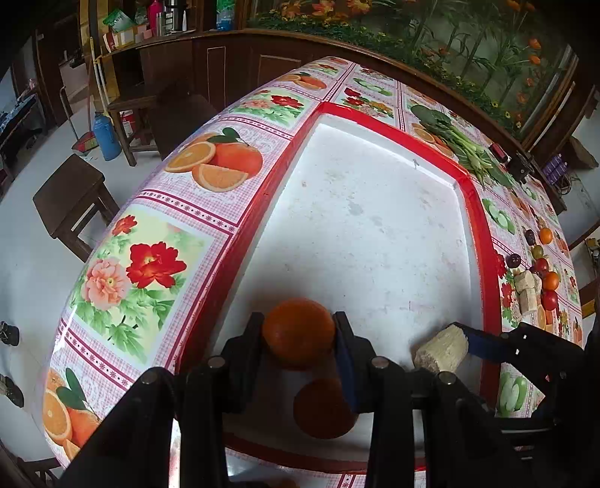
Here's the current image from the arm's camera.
In this image, the depth of pixel column 282, row 397 is roughly 0.110 m.
Pixel column 265, row 101 and pixel column 402, row 80 differ in depth, and the closer of them is pixel column 265, row 101.
Taking depth into account, pixel column 257, row 289 and pixel column 243, row 287 are 0.009 m apart.
